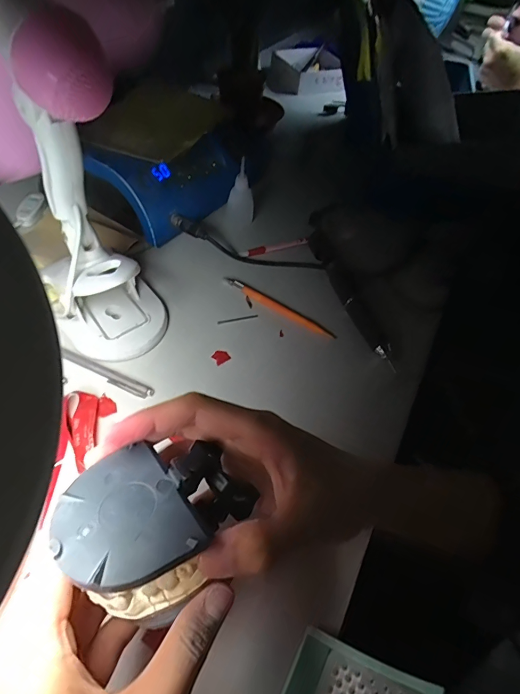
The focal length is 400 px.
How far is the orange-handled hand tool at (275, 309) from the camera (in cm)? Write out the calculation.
Edges: (224, 279), (333, 338)
Actual size across the line of sight ~ 13.5 cm
Apparent size = sqrt((333 - 224)**2 + (338 - 279)**2) = 124 px
Distance = focal length * actual size / apparent size = 400 * 13.5 / 124 = 43.5 cm
